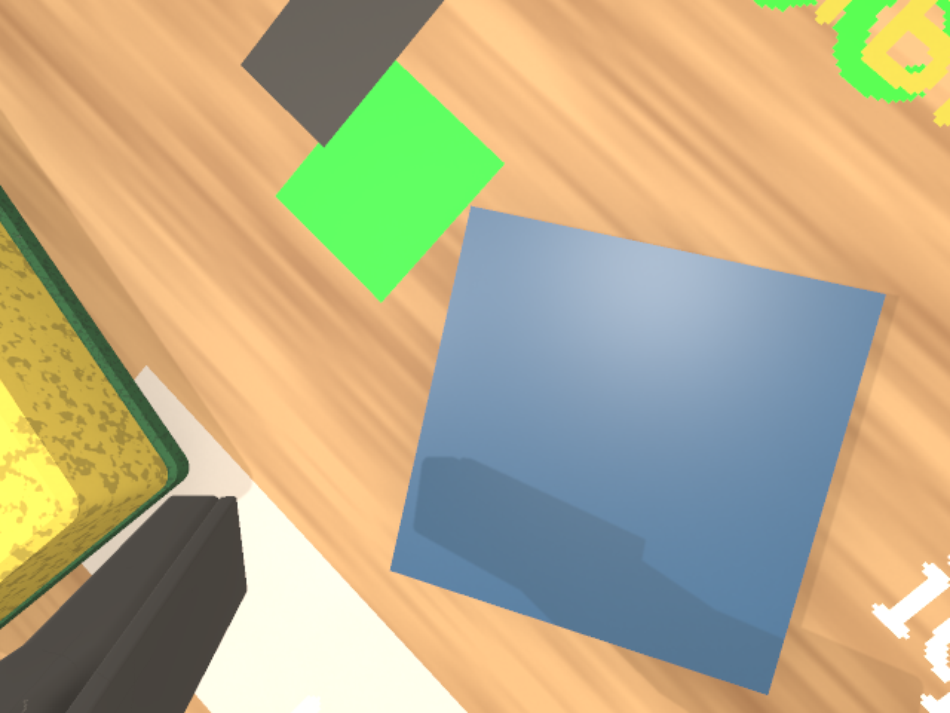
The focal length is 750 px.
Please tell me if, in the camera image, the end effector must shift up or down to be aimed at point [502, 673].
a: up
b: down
b: down
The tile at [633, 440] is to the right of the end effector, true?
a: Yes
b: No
a: Yes
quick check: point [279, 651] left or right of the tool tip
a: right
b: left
b: left
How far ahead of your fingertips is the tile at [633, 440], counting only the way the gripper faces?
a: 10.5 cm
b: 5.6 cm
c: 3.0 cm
c: 3.0 cm
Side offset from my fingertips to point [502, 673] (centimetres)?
left: 1.1 cm
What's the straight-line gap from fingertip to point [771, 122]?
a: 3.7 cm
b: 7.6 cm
b: 7.6 cm
